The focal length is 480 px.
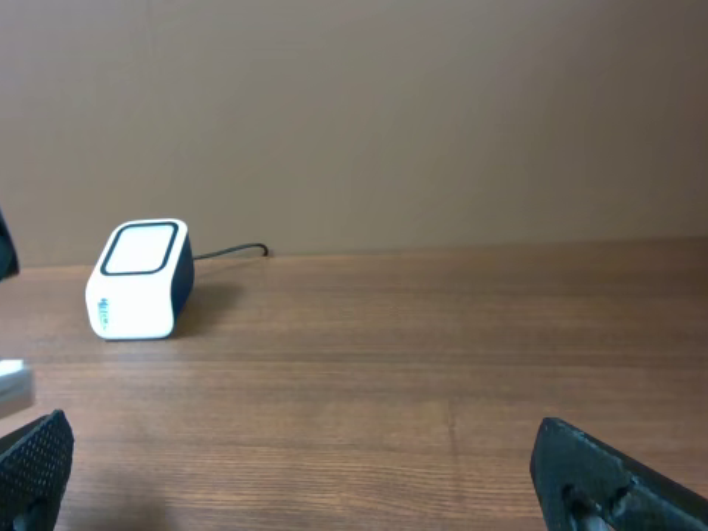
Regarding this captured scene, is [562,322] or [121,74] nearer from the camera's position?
[562,322]

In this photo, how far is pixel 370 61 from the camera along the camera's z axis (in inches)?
21.14

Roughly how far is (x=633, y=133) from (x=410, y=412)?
433 mm

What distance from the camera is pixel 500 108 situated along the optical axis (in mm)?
562

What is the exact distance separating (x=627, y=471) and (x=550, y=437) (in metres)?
0.02

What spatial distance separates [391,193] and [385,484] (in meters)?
0.38

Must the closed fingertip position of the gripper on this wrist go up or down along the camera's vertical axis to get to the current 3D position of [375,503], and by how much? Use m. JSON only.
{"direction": "down", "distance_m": 0.111}

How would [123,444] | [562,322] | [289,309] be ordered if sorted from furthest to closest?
[289,309], [562,322], [123,444]

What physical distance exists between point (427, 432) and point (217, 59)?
1.480 feet

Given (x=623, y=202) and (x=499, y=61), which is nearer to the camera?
(x=499, y=61)

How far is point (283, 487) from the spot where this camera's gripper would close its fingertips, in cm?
23.8

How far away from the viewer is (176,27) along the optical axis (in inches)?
20.33

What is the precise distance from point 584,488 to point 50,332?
54.3 centimetres

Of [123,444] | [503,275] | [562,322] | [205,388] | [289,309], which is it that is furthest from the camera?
[503,275]

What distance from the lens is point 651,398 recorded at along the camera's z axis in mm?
374

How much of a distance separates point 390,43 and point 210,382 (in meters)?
0.40

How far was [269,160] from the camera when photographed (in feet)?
1.92

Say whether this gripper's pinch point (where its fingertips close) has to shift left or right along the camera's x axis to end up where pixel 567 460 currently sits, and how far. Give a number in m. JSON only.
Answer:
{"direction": "right", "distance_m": 0.048}

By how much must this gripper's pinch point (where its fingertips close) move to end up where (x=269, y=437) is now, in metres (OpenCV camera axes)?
(-0.052, 0.091, 0.249)

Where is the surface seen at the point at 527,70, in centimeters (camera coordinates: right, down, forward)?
(18.8, -21.5, 54.5)

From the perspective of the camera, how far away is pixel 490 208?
24.22 inches

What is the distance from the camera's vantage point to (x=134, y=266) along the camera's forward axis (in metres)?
0.46

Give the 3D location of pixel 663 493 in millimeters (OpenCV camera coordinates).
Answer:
(41, 31, 69)

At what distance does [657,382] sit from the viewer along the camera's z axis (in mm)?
389

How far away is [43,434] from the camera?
0.08 meters

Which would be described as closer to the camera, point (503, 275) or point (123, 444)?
point (123, 444)

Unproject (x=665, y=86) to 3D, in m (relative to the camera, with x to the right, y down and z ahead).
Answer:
(0.337, -0.195, 0.555)
